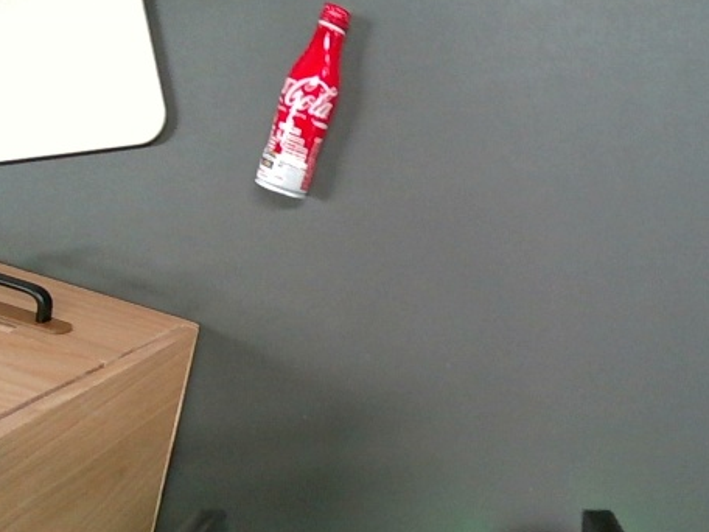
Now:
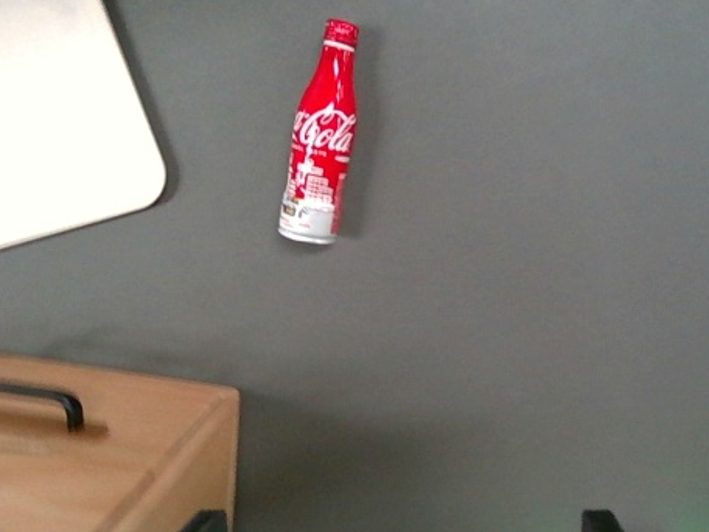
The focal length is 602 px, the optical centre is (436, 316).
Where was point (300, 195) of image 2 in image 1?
[278, 150]
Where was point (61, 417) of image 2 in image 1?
[32, 307]
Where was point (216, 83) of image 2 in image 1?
[223, 45]
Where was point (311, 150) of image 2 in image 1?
[294, 112]
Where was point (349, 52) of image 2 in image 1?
[339, 33]
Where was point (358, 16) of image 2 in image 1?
[354, 7]
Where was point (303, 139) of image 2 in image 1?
[288, 101]
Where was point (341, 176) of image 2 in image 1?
[317, 140]
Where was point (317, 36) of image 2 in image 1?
[315, 17]
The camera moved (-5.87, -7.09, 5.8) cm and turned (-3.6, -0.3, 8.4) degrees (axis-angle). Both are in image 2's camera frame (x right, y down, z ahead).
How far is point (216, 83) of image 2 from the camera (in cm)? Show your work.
Match in image 1: (223, 45)
Lens distortion: small
Corrected for the turn = (223, 45) rotated by (3.6, 0.3, -8.4) degrees = (179, 34)
Parallax in y = 34 - 83 = -49 px
Pixels from centre = 34 - 316 = -282 px
Depth = (focal length * move down - pixels from centre * move ahead) / parallax = (602 * (-7.09) - (-282) * 5.8) / (-49) = (-4268.18 - (-1635.6)) / (-49) = -2632.58 / (-49) = 53.7 cm
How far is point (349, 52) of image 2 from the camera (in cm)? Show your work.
Match in image 1: (339, 33)
Lens distortion: small
Corrected for the turn = (339, 33) rotated by (3.6, 0.3, -8.4) degrees = (295, 4)
Parallax in x = 295 - 349 = -54 px
Pixels from centre = 295 - 436 = -141 px
Depth = (focal length * move right - pixels from centre * move ahead) / parallax = (602 * (-5.87) - (-141) * 5.8) / (-54) = (-3533.74 - (-817.8)) / (-54) = -2715.94 / (-54) = 50.3 cm
